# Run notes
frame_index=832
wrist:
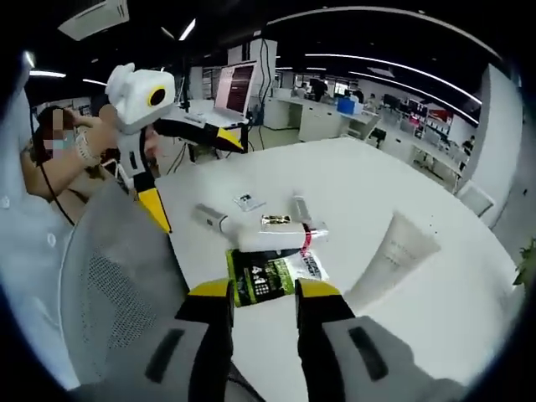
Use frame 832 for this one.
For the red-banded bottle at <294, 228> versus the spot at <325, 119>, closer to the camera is the red-banded bottle at <294, 228>.
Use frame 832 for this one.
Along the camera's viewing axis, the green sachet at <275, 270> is 0.28 m out.
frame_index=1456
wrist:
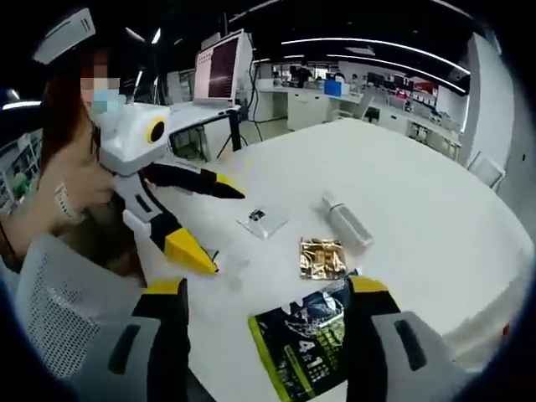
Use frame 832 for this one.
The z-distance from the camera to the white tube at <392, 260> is 0.13 m.
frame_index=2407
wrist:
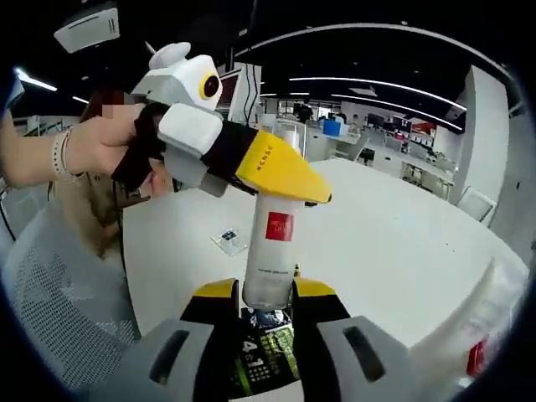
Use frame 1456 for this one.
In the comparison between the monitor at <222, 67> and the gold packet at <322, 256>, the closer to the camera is the gold packet.
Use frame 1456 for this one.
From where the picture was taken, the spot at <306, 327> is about 0.15 m away.
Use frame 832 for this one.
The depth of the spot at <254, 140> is 2.94 m.
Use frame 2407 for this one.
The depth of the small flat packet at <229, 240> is 0.31 m.
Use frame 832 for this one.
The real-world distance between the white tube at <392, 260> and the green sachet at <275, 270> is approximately 0.19 m.
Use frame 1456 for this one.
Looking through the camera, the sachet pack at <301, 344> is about 0.13 m away.
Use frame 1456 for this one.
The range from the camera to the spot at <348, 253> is 0.22 m.
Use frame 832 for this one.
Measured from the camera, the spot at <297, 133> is 3.54 m away.
